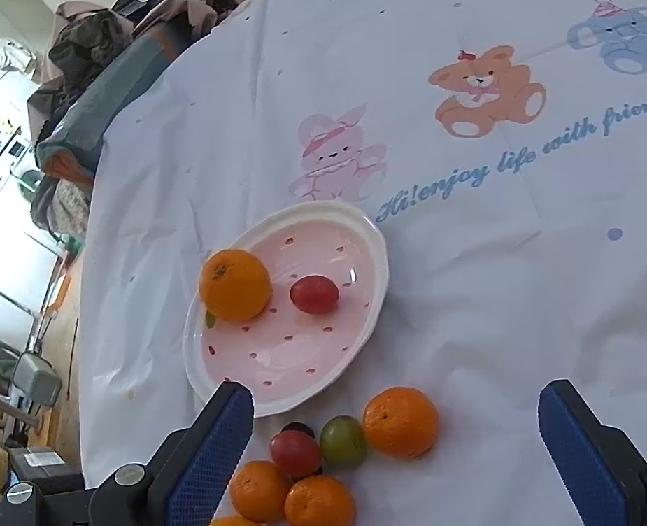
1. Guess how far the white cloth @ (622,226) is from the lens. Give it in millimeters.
224
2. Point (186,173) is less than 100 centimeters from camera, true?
yes
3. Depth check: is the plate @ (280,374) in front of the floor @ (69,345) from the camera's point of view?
yes
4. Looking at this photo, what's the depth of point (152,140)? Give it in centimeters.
61.0
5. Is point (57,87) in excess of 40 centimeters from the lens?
yes
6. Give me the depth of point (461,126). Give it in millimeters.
356
